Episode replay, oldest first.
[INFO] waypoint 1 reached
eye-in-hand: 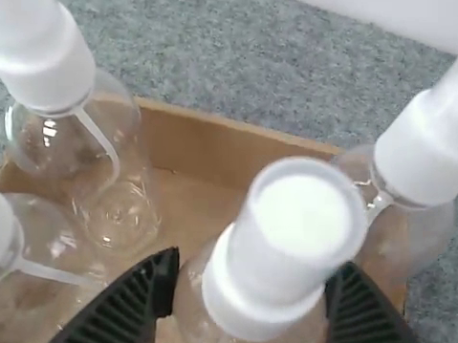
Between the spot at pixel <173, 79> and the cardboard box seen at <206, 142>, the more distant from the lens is the spot at pixel <173, 79>.
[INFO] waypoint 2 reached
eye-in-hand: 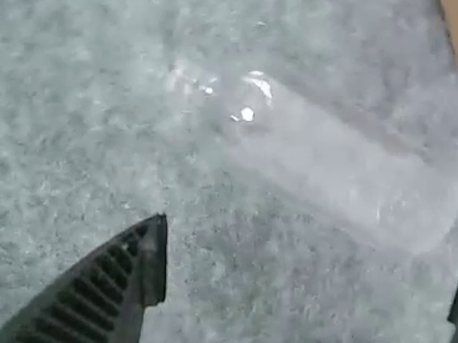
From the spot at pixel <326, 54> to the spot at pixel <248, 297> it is 10.2 cm.
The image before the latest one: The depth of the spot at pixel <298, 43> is 27.6 cm.
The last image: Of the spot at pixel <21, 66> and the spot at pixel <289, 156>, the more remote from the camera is the spot at pixel <289, 156>.
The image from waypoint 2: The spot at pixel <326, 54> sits 21.4 cm from the camera.
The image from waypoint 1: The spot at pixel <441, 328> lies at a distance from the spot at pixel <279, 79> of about 15.9 cm.
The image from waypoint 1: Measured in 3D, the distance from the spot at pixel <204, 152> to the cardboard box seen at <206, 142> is 0.7 cm.
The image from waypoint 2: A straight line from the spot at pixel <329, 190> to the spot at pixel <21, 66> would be 12.6 cm long.
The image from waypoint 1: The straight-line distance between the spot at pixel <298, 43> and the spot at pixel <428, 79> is 8.2 cm.
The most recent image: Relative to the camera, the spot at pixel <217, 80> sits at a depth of 20.5 cm.
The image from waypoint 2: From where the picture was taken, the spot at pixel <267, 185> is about 22.2 cm away.
